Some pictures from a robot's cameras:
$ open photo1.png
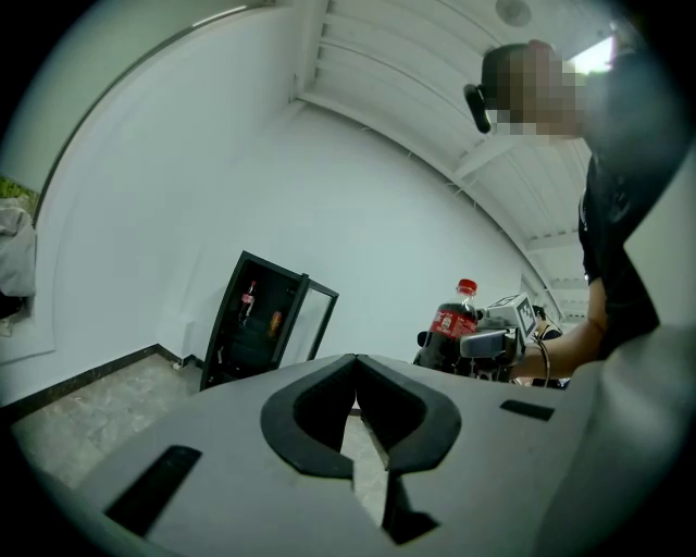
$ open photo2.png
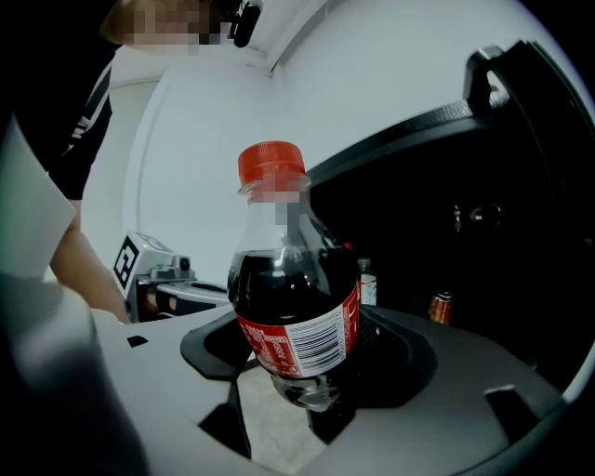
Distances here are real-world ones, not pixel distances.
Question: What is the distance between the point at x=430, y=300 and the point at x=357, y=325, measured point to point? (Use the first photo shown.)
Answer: About 0.75 m apart.

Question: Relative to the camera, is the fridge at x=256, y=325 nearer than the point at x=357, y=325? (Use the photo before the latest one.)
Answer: Yes

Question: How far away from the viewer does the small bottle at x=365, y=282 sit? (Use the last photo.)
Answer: I'd say 0.36 m.

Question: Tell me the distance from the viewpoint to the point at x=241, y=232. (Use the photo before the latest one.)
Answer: It's 1.10 m away.

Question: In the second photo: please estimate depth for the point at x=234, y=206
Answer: Roughly 0.81 m from the viewpoint.

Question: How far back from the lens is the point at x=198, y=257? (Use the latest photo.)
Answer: 0.69 m, roughly.

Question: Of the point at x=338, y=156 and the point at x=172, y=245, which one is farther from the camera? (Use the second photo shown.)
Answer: The point at x=172, y=245 is deeper.

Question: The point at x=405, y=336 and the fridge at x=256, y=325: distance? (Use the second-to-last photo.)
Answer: 1.22 m

